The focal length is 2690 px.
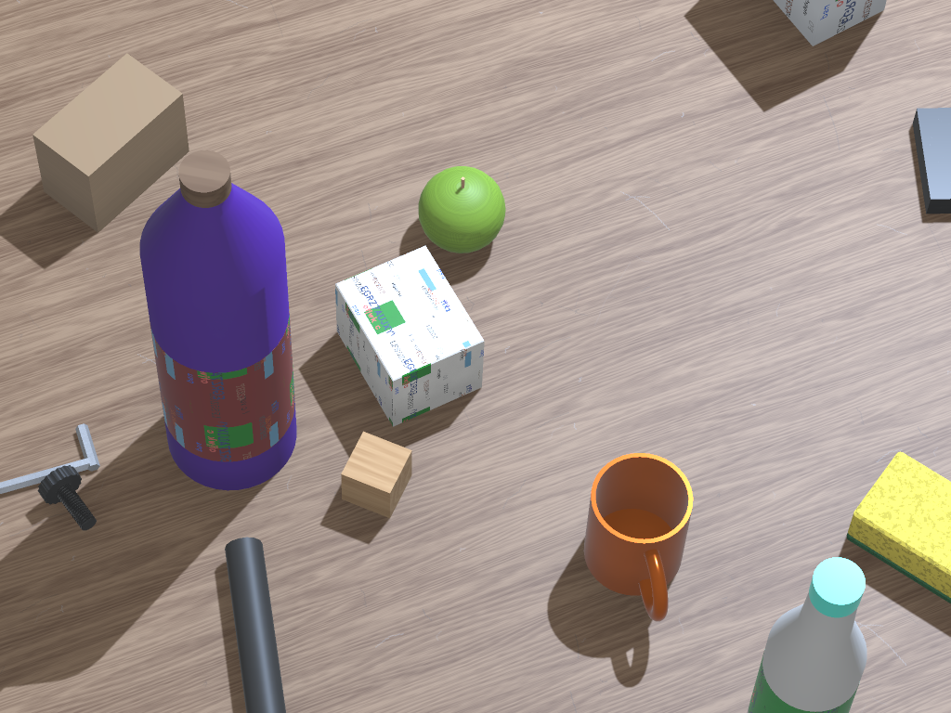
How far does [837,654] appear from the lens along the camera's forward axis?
61.81 inches

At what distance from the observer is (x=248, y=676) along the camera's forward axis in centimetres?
171.3

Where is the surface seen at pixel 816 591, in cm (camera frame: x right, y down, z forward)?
(19.3, 13.3, 152.2)

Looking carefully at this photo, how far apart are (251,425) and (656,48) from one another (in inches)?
18.73

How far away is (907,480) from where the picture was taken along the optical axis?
5.849 feet

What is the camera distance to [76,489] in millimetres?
1800

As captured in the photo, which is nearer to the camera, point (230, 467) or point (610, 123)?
point (230, 467)

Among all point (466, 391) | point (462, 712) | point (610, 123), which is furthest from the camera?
point (610, 123)

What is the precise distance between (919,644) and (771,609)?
99mm

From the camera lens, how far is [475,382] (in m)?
1.841

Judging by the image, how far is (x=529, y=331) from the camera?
6.161ft

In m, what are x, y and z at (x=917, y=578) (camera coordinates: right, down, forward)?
(0.292, 0.147, 1.780)

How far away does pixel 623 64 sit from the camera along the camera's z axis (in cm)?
200.0

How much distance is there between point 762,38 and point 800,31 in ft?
0.097

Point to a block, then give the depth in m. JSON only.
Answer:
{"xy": [111, 142], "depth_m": 1.866}

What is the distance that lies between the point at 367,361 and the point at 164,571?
19.8cm

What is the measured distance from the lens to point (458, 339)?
1.799m

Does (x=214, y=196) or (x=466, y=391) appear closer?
(x=214, y=196)

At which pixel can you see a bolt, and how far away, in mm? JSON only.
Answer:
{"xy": [66, 494], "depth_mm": 1781}
